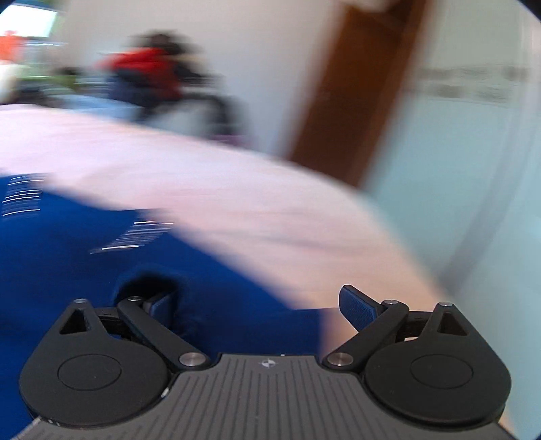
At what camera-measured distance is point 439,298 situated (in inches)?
11.54

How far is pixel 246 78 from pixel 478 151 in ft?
6.515

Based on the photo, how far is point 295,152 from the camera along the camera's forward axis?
2280mm

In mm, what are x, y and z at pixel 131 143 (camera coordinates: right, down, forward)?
(-268, -166, 426)

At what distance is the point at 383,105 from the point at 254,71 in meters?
1.268

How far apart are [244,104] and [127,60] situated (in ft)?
3.701

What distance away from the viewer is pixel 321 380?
0.161 feet

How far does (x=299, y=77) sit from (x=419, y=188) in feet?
5.509

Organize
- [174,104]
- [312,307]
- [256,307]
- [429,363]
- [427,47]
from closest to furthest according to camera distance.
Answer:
1. [429,363]
2. [256,307]
3. [312,307]
4. [427,47]
5. [174,104]

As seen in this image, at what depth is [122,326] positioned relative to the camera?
7.8 centimetres

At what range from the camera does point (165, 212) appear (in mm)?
255

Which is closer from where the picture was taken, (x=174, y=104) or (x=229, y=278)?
(x=229, y=278)

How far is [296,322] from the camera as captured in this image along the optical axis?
6.82 inches

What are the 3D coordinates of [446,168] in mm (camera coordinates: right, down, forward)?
(657, -215, 736)

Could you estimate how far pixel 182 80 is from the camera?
1.586 m

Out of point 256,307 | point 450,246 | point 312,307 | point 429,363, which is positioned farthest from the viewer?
point 450,246

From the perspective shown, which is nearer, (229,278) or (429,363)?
(429,363)

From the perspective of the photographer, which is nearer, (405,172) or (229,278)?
(229,278)

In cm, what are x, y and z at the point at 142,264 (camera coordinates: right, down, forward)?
(-9.3, 2.8, 17.0)

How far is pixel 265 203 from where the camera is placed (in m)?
0.373

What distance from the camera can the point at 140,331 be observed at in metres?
0.066

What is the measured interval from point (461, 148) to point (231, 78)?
1.966m

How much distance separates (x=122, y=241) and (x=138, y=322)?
0.451 ft
